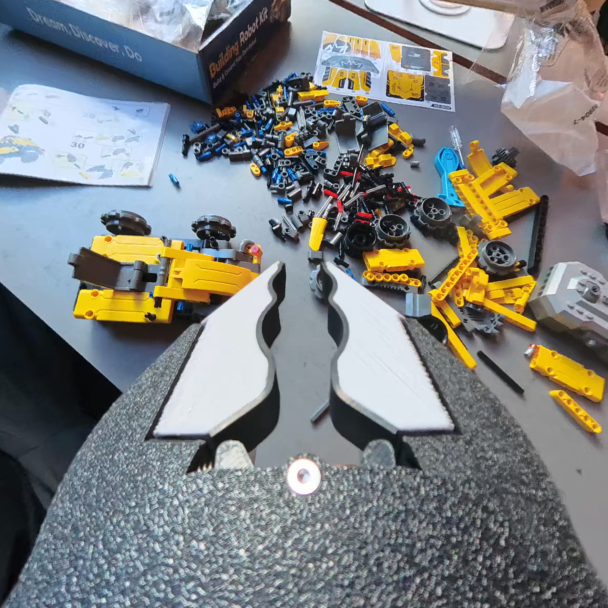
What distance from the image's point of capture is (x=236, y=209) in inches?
11.76

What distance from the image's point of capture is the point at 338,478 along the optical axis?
0.053 m

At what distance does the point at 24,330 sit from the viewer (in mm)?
357

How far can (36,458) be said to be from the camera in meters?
0.297

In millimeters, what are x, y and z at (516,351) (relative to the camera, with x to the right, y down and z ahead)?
(195, 43, 260)

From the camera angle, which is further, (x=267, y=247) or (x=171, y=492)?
(x=267, y=247)

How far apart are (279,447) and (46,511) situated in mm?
245

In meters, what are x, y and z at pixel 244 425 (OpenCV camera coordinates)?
(-0.014, 0.028, 0.068)

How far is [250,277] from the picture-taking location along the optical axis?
0.242 metres

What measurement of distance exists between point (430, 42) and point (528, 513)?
1.899 ft

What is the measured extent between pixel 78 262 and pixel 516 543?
0.824 feet

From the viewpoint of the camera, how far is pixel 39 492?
28.2 centimetres

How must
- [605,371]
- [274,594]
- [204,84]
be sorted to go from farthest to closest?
[204,84] > [605,371] > [274,594]

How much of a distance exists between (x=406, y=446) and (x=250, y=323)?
5.7cm

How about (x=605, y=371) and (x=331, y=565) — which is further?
(x=605, y=371)

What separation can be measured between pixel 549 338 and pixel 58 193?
508mm

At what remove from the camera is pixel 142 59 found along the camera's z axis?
1.041ft

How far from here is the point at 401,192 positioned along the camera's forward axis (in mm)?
305

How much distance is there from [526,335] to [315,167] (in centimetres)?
27.3

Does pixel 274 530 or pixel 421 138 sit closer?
pixel 274 530

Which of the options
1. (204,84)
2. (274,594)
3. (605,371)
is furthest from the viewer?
(204,84)

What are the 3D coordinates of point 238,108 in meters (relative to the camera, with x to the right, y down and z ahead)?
(-0.080, -0.239, 0.339)

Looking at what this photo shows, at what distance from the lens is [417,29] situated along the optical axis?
1.371 ft
